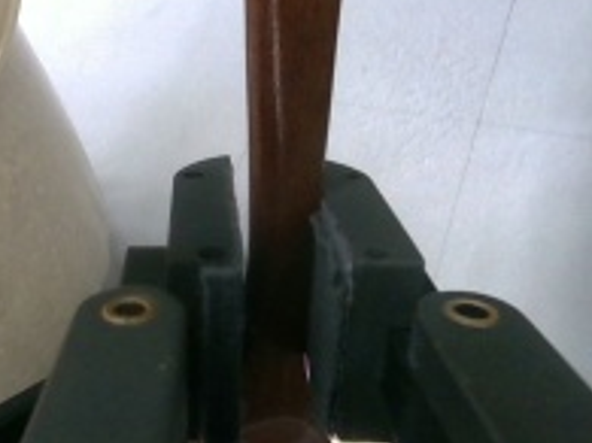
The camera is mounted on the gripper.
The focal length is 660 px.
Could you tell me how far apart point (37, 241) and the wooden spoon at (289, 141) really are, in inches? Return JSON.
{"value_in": 4.8}
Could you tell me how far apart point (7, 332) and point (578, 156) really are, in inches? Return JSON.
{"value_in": 8.6}
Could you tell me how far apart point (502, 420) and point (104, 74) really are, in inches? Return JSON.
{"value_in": 12.3}
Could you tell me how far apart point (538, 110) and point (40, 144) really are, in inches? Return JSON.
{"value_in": 7.9}
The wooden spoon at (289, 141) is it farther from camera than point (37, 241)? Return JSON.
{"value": false}
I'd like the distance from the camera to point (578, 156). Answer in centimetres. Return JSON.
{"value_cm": 27.2}
